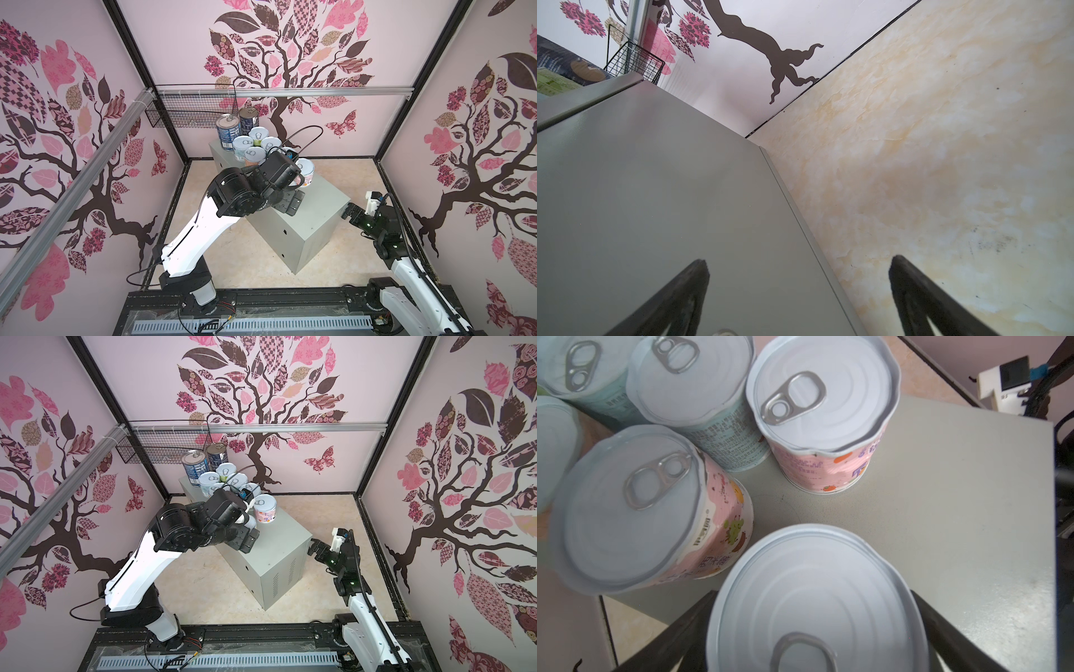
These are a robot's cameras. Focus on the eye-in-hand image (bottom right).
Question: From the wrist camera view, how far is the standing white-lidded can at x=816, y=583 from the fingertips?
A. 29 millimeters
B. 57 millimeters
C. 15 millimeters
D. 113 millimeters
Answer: A. 29 millimeters

